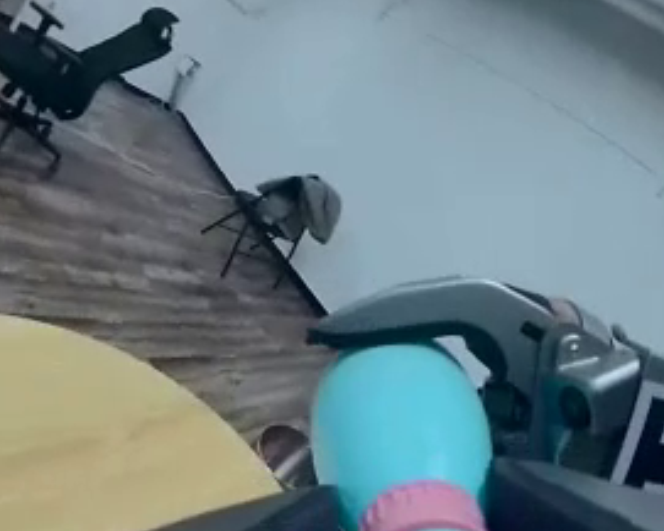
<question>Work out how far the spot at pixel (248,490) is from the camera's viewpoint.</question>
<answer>About 0.47m.</answer>
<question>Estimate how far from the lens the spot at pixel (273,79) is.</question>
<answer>About 3.96m.</answer>
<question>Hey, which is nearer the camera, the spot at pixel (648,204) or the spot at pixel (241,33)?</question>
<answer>The spot at pixel (648,204).</answer>
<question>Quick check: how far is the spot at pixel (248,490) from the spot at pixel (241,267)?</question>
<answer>About 2.52m.</answer>
